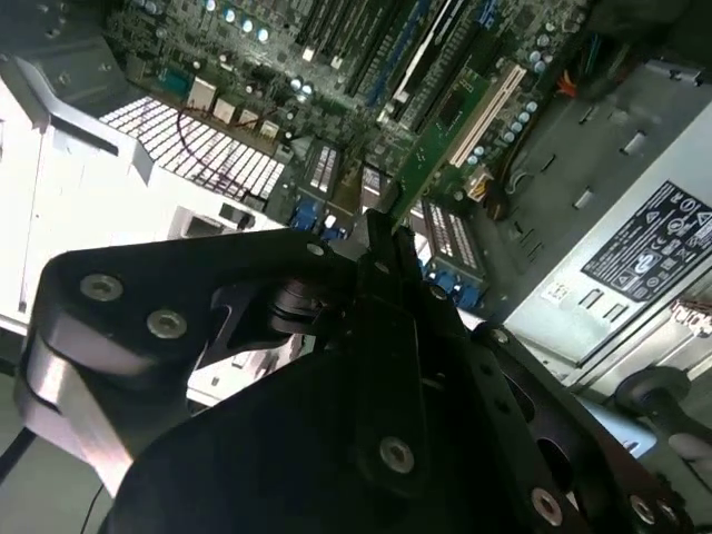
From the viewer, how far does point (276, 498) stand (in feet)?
0.188

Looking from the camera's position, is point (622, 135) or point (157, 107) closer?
point (622, 135)

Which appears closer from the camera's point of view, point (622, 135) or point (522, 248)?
point (622, 135)

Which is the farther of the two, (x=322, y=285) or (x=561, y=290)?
(x=561, y=290)

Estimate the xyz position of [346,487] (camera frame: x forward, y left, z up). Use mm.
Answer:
(63, 1, -32)

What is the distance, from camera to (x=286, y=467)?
0.062 metres

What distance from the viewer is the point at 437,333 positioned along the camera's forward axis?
10.7cm

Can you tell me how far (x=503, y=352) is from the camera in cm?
11.3

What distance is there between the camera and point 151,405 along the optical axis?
6.8 centimetres

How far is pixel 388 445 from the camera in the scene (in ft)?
0.212

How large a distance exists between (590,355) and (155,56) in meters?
0.384

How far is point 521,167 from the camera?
346 millimetres

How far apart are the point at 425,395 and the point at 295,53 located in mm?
313

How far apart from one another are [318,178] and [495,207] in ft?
0.438

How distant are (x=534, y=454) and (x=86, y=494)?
6.828 feet

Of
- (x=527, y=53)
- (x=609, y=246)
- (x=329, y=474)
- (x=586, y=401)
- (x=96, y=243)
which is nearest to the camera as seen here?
(x=329, y=474)

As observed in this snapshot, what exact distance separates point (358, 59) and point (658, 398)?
0.501 metres

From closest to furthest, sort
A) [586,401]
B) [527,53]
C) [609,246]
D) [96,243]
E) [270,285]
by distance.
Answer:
[270,285] < [609,246] < [527,53] < [96,243] < [586,401]

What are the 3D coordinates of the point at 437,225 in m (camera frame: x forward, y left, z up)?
(0.349, -0.066, 0.031)

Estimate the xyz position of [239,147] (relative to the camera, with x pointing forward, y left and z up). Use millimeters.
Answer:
(329, 86, 88)

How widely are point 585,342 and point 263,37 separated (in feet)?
1.014

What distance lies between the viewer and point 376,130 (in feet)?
1.190

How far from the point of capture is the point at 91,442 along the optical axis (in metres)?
0.068
